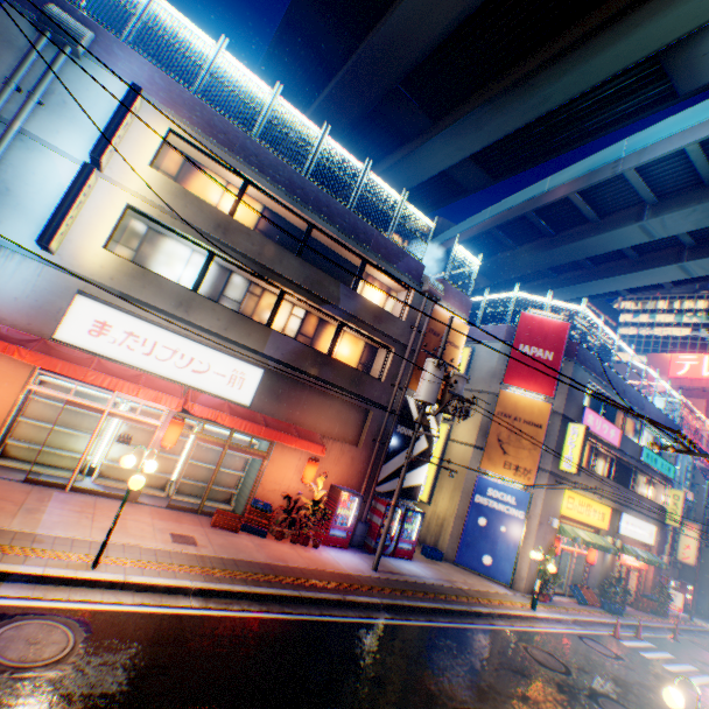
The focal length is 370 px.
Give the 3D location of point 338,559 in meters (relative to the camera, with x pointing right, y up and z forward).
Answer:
(-0.54, -7.15, 13.20)

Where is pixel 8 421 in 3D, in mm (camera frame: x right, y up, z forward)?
(-9260, -1788, 10128)

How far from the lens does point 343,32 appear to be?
21.5m

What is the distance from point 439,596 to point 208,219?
49.7 ft

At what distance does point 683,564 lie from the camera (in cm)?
3340

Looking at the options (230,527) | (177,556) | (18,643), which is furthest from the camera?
(230,527)

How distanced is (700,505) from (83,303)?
48.2 metres

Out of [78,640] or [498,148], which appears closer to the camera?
[78,640]

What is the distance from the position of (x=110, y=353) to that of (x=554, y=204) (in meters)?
29.7

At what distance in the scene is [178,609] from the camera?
25.0ft

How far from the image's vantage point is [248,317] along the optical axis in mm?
13554

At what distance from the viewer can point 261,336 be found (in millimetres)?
13617

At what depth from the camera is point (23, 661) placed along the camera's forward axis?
5257 mm

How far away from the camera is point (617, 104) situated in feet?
67.3

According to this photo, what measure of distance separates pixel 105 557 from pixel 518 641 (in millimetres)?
12385

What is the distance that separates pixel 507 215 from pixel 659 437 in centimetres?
2035

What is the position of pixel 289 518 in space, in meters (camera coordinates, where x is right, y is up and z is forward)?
(-2.27, -5.76, 13.29)

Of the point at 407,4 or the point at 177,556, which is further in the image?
the point at 407,4

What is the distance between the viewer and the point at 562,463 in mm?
19055

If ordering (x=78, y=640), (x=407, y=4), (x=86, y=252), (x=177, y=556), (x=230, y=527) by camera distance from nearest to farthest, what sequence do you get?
(x=78, y=640), (x=177, y=556), (x=86, y=252), (x=230, y=527), (x=407, y=4)

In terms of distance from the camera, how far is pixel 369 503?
15.8m

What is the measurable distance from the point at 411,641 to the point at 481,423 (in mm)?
12109

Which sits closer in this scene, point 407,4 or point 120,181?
point 120,181
